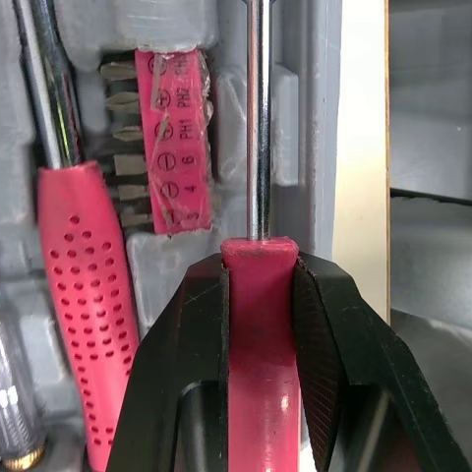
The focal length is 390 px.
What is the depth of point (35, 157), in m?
0.100
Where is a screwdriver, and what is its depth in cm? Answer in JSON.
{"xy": [264, 383], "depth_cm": 9.2}
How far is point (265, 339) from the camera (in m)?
0.089
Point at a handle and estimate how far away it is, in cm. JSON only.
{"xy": [80, 228], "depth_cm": 10.1}
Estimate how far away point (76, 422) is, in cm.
13.0
